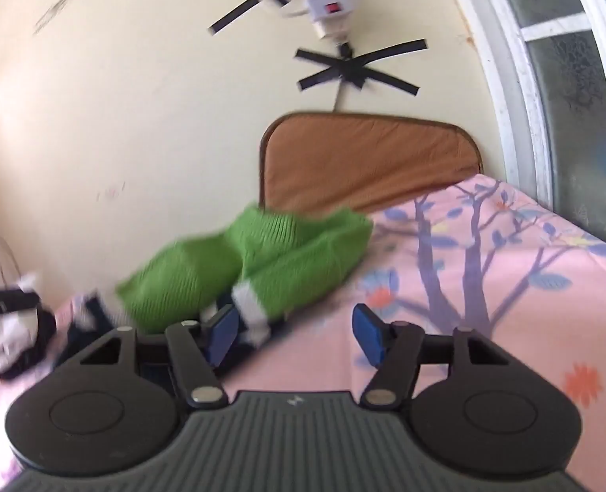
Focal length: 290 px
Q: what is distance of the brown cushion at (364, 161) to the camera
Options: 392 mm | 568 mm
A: 392 mm
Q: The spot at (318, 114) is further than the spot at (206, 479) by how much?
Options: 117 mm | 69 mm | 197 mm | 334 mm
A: 334 mm
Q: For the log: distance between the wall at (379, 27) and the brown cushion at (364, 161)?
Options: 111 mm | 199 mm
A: 199 mm
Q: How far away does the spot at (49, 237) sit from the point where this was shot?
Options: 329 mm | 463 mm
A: 463 mm
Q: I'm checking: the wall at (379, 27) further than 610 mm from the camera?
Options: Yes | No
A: No
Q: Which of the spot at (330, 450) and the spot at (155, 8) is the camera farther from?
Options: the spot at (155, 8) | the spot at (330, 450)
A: the spot at (155, 8)
